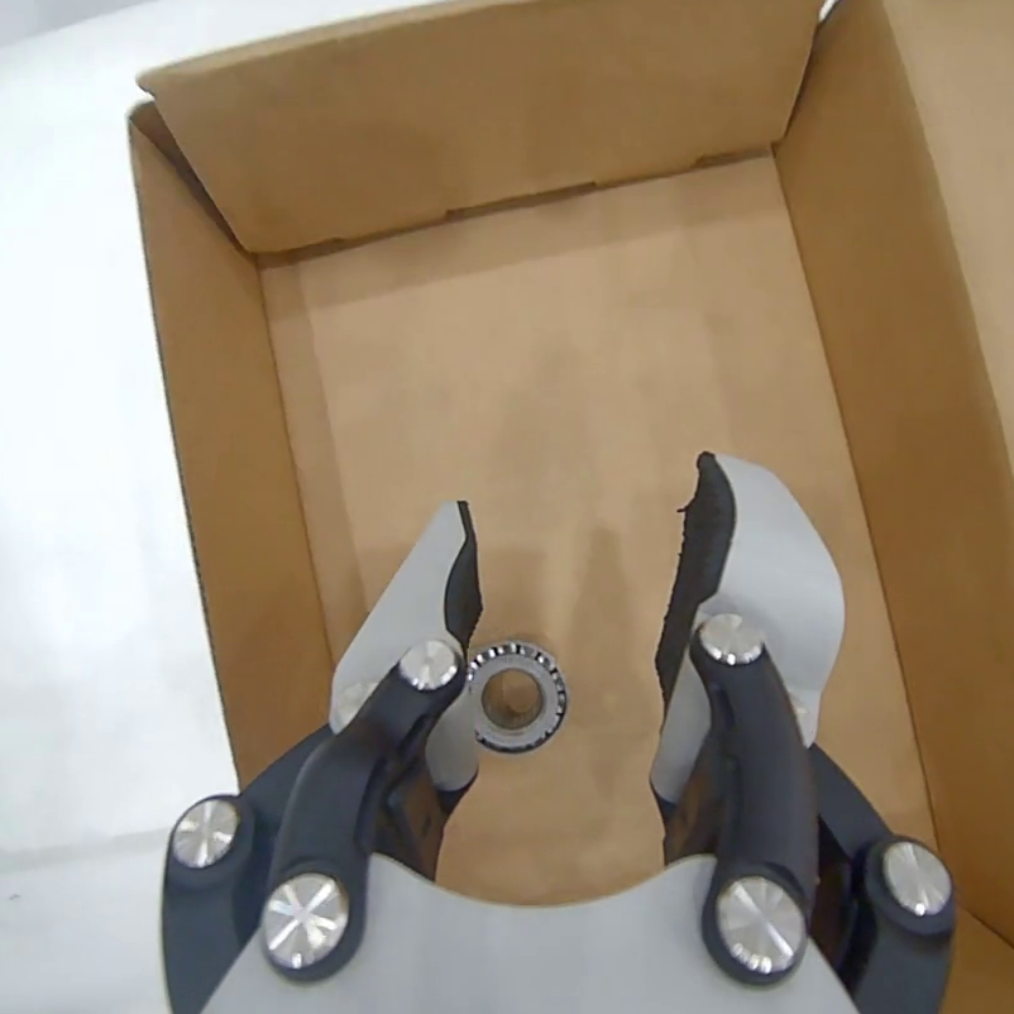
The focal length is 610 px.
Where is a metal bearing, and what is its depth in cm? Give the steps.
Pixel: (510, 737)
Edge pixels: (511, 640), (525, 750)
Apparent size = sqrt((525 - 511)^2 + (750 - 640)^2) = 111 px
Actual size: about 3.6 cm
Depth = focal length * actual size / apparent size = 610 * 3.6 / 111 = 19.8 cm
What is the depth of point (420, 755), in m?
0.081
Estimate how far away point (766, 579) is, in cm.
9.1
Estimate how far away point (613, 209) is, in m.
0.222
